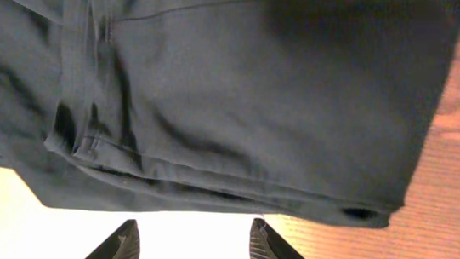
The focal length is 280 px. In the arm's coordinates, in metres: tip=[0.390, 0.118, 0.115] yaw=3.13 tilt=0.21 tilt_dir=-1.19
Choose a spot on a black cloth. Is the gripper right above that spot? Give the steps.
Black cloth: pixel (221, 98)
Spot straight below the gripper: (206, 150)
Gap right in the image: about 0.010 m
Gap up in the image: about 0.038 m
Image right, in the arm's axes = (cos(yaw), sin(yaw)) = (cos(3.13), sin(3.13)) = (-1.000, 0.012)
Image up, in the arm's axes = (-sin(yaw), cos(yaw)) = (-0.012, -1.000)
Move = gap right * image right + gap up * image up = 0.010 * (-1.000, 0.012) + 0.038 * (-0.012, -1.000) = (-0.010, -0.038) m
New position = tip + move = (0.390, 0.118) + (-0.010, -0.038) = (0.380, 0.080) m
Length of the move = sqrt((-0.010)^2 + (-0.038)^2) = 0.039 m
Lined up (within 0.02 m)? 0.039 >= 0.02, so no
